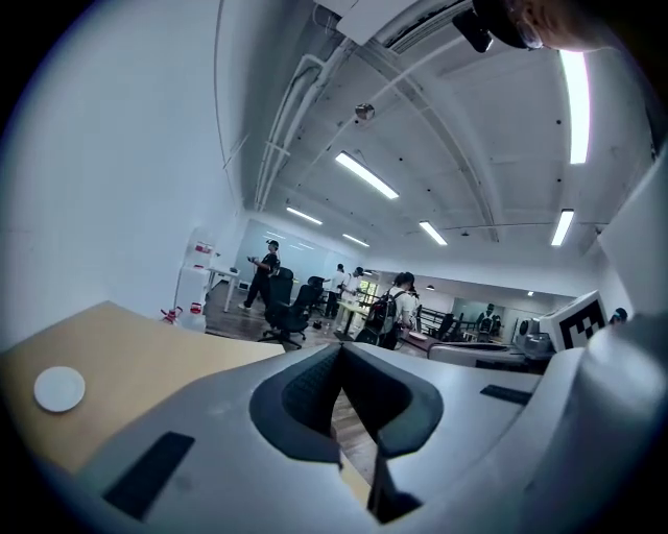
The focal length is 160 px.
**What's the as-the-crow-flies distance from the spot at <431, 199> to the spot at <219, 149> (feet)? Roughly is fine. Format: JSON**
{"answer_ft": 12}

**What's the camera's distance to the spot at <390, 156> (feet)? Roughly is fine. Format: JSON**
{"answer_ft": 8}

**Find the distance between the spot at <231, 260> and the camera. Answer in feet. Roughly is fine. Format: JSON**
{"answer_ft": 13}

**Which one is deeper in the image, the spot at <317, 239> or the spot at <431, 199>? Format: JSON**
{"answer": "spot at <317, 239>"}

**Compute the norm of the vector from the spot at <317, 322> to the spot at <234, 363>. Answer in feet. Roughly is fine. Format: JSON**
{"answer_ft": 9}

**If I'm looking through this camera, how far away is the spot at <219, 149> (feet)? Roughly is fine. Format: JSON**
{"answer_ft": 4}

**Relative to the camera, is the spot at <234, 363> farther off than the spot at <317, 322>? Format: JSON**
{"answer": false}

